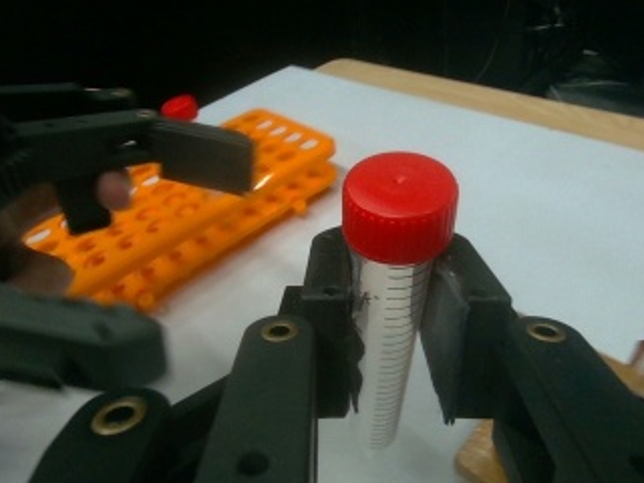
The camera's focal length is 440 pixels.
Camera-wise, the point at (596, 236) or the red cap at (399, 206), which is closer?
red cap at (399, 206)
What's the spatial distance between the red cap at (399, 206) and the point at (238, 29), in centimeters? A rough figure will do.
135
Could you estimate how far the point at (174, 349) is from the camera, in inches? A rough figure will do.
11
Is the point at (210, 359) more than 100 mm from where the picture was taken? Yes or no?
Yes
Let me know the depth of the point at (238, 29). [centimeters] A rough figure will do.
125
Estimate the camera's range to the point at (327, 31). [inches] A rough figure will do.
60
